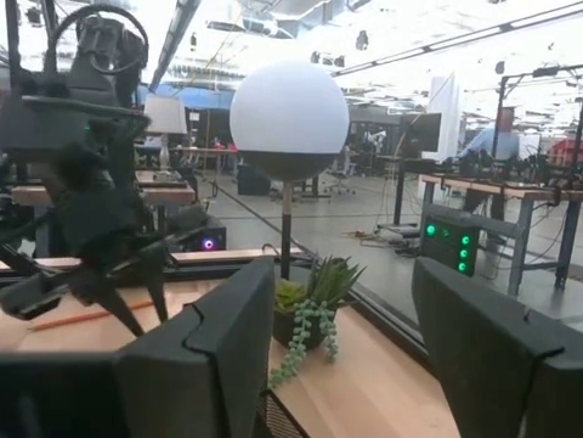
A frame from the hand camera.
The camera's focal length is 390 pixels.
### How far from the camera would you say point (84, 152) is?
Around 13.0 in

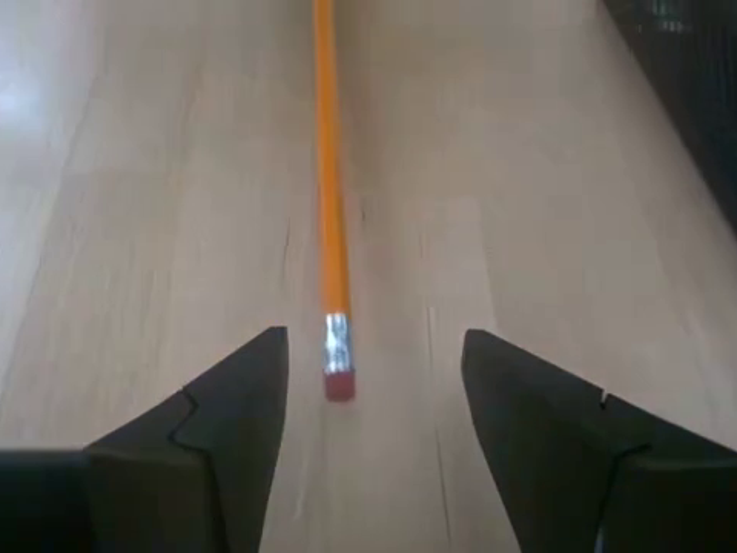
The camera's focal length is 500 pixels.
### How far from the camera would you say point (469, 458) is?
Around 4.7 in

